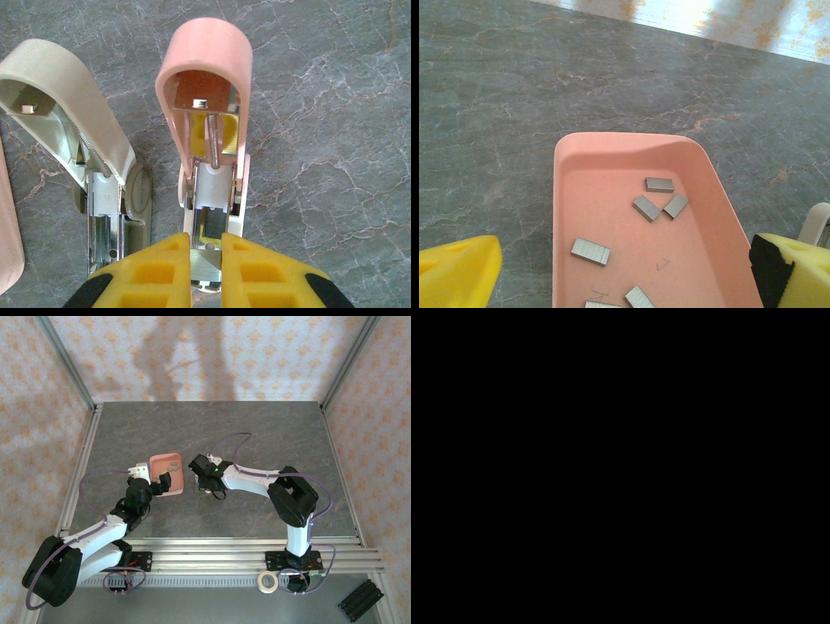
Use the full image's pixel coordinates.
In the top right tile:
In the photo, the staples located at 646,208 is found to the right of the gripper.
